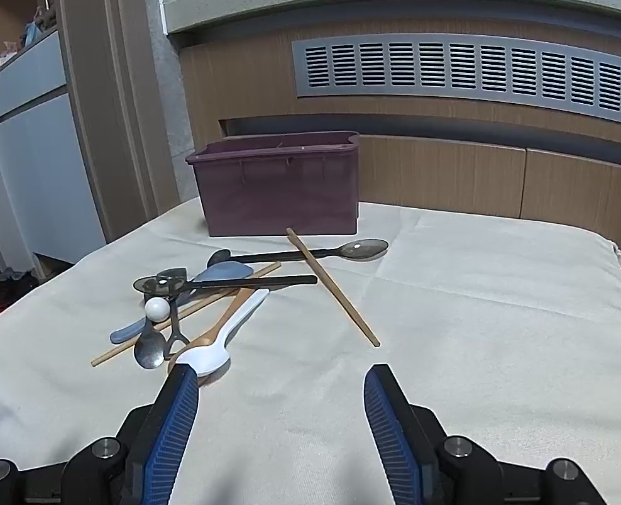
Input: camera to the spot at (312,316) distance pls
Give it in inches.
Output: 12.0 inches
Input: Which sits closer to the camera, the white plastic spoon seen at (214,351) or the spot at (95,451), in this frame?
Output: The spot at (95,451)
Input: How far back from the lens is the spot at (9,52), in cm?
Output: 102.1 centimeters
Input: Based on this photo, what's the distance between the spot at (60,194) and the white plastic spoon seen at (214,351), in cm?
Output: 120.5 centimeters
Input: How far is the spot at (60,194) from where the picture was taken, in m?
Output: 1.125 meters
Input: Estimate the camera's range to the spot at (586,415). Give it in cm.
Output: 18.3 centimeters
